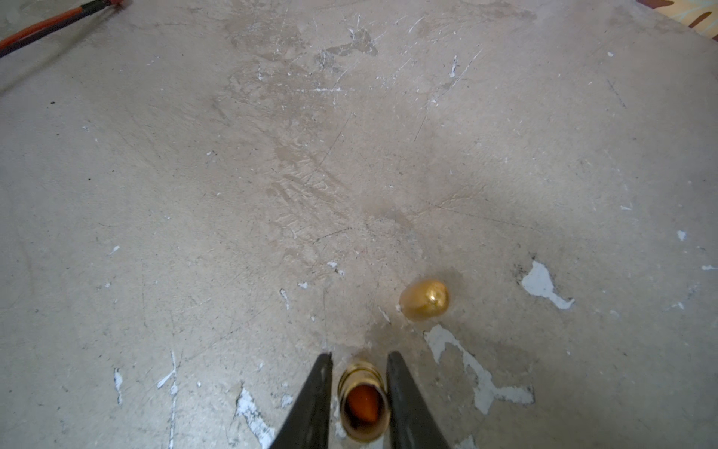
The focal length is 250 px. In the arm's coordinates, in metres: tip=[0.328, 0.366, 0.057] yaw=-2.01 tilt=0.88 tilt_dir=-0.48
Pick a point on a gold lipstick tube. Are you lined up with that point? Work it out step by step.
Gold lipstick tube: pixel (362, 403)
Going straight down, the gripper lands at: (358, 367)
Error right in the image: about 0.001 m
Error up in the image: about -0.009 m
Image right, in the arm's axes = (cos(yaw), sin(yaw)) = (cos(-2.01), sin(-2.01)) = (-0.425, -0.905)
Image up, in the arm's axes = (-sin(yaw), cos(yaw)) = (0.905, -0.425)
Move = error right * image right + error up * image up = 0.001 * (-0.425, -0.905) + (-0.009) * (0.905, -0.425) = (-0.009, 0.003) m
New position = tip + move = (0.328, 0.366) + (-0.009, 0.003) = (0.319, 0.369) m
Distance to move = sqrt((-0.009)^2 + 0.003^2) = 0.009 m
Lined up (within 0.02 m)? 0.009 < 0.02, so yes
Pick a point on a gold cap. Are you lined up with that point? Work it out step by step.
Gold cap: pixel (424, 299)
Going straight down, the gripper lands at: (358, 367)
Error right in the image: about 0.030 m
Error up in the image: about 0.026 m
Image right, in the arm's axes = (cos(yaw), sin(yaw)) = (cos(-2.01), sin(-2.01)) = (-0.425, -0.905)
Image up, in the arm's axes = (-sin(yaw), cos(yaw)) = (0.905, -0.425)
Move = error right * image right + error up * image up = 0.030 * (-0.425, -0.905) + 0.026 * (0.905, -0.425) = (0.011, -0.038) m
New position = tip + move = (0.328, 0.366) + (0.011, -0.038) = (0.339, 0.328) m
Distance to move = sqrt(0.011^2 + (-0.038)^2) = 0.040 m
Lined up (within 0.02 m)? 0.040 >= 0.02, so no
